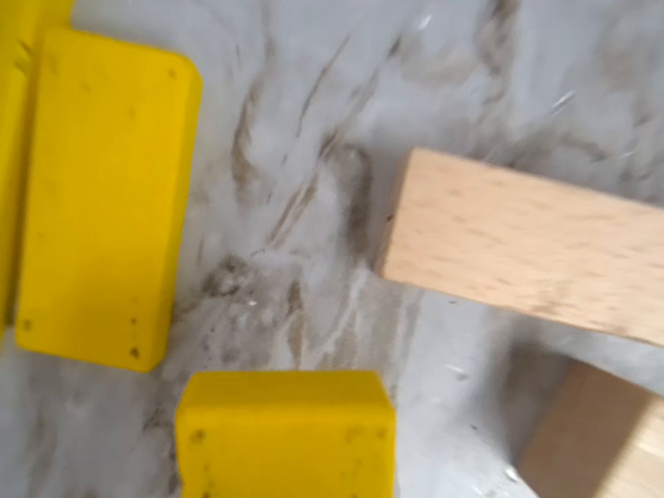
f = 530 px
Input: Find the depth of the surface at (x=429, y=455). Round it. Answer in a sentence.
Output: The estimated depth of the surface at (x=429, y=455) from the camera is 12 centimetres.
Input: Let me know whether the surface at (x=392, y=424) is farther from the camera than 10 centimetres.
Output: nope
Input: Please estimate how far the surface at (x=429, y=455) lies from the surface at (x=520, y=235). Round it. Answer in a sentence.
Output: Measured in 3D, the distance from the surface at (x=429, y=455) to the surface at (x=520, y=235) is 5 centimetres.
